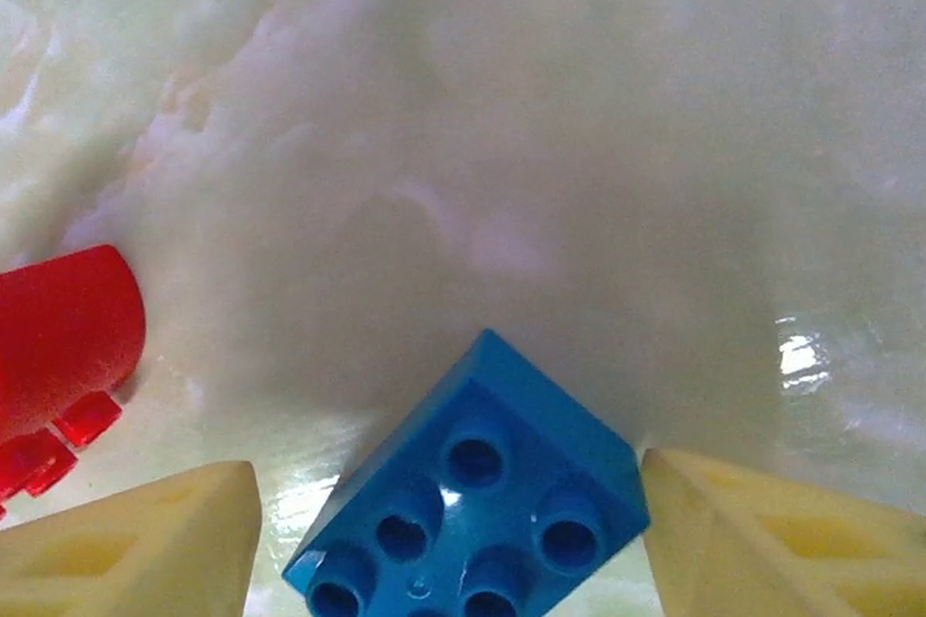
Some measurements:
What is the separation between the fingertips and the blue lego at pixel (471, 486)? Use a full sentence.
The distance from the fingertips to the blue lego at pixel (471, 486) is 12 millimetres.
